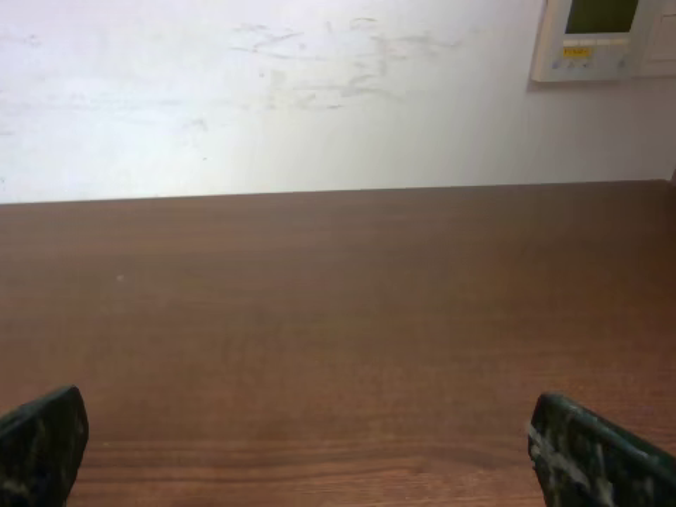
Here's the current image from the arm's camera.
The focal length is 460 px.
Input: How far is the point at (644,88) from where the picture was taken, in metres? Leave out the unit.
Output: 0.609
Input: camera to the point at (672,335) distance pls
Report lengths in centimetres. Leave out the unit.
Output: 38.3
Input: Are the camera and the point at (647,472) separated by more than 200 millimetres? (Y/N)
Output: N
